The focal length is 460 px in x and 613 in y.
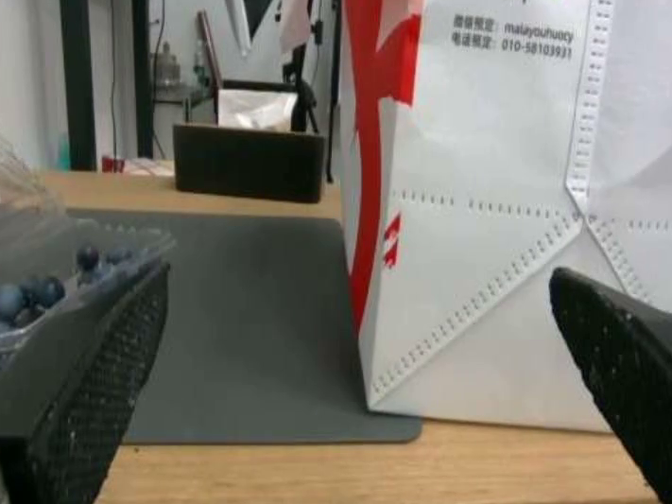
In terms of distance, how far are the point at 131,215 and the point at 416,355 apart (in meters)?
0.447

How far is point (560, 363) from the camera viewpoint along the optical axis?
0.242m

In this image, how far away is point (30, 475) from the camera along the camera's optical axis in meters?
0.065

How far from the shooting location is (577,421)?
248mm

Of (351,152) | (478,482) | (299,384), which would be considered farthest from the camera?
(351,152)

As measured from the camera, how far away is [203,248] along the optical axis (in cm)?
48.5

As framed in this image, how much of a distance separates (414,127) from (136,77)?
136.7 centimetres

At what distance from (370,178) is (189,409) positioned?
14.1 cm

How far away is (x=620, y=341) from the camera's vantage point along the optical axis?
93 mm

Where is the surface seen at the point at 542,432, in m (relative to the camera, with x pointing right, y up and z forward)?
(0.111, -0.073, 0.251)

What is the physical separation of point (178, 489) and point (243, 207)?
18.41 inches

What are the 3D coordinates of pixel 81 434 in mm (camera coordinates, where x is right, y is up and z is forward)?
(-44, -24, 76)

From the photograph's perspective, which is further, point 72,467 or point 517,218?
point 517,218

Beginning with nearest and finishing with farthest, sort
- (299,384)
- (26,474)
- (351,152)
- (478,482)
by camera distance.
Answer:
(26,474) → (478,482) → (299,384) → (351,152)

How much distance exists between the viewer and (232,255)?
46.9cm

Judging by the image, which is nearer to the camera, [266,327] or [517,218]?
[517,218]

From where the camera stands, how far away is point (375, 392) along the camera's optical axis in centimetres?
25.0

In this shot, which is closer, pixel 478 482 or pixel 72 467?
pixel 72 467

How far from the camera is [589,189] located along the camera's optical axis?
22.4 cm

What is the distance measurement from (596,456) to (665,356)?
0.598 feet

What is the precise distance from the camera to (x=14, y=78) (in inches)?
31.47

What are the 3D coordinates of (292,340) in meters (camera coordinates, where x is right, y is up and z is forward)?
(-0.031, -0.047, 0.324)

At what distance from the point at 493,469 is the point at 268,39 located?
8.782 ft
